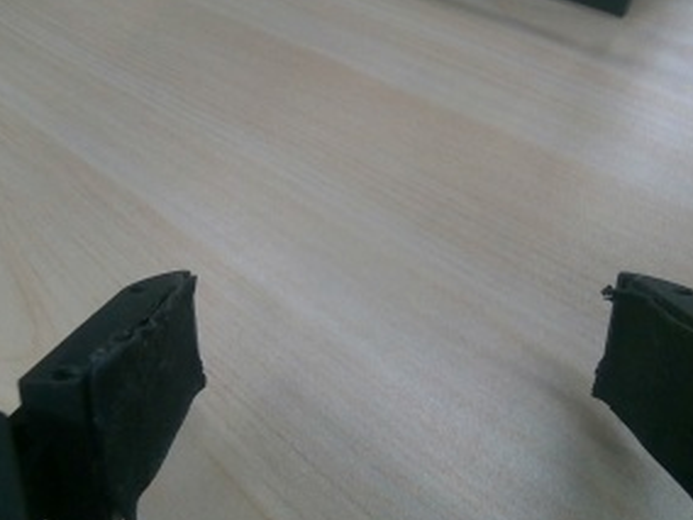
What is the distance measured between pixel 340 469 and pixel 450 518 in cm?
2.3

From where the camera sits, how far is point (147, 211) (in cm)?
15.1

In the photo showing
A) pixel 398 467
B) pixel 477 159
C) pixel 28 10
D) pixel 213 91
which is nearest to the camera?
pixel 398 467

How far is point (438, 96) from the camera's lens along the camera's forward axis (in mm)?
168

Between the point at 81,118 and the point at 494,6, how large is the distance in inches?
5.95

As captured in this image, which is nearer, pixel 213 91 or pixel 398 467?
pixel 398 467

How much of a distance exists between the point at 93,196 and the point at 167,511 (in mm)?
94

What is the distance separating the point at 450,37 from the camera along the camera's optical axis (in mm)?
185

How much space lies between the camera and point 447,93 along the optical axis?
0.168m

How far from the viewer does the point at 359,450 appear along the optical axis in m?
0.108

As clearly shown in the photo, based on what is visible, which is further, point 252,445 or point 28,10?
point 28,10

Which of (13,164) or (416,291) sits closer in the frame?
(416,291)

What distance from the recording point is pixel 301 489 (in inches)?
4.12

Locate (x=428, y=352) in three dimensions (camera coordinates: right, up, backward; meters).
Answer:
(0.018, -0.021, -0.119)

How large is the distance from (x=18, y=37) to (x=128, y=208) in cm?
11.8

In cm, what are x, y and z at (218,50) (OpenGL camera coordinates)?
(-4.7, 7.6, -19.3)

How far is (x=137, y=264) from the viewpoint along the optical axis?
0.460ft

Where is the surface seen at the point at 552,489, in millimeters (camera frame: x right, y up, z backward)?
(39, -44, -101)

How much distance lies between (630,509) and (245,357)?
0.083 metres

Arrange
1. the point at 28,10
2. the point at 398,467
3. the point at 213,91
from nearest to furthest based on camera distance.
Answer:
the point at 398,467 < the point at 213,91 < the point at 28,10

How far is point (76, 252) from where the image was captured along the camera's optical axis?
0.145 metres

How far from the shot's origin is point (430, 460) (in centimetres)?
10.6

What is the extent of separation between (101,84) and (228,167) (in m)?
0.069
